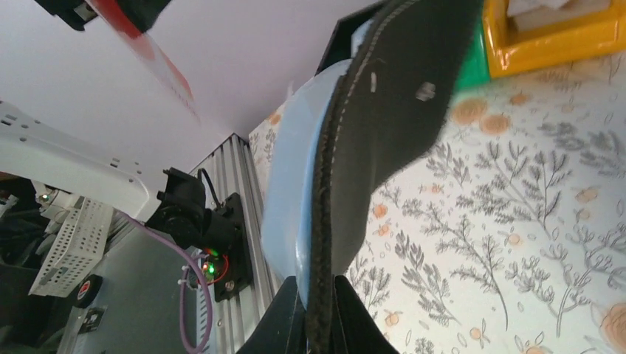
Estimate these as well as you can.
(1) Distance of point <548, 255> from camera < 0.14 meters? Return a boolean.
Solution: False
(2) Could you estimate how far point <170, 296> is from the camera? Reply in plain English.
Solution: Its depth is about 0.553 meters.
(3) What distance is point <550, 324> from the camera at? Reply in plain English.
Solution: Point <550, 324> sits about 0.237 meters away.
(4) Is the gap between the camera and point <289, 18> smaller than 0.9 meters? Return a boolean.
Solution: True
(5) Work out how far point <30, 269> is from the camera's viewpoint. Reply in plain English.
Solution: 1.924 meters or so.
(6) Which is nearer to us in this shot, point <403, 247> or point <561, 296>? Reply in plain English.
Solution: Pretty sure it's point <561, 296>.
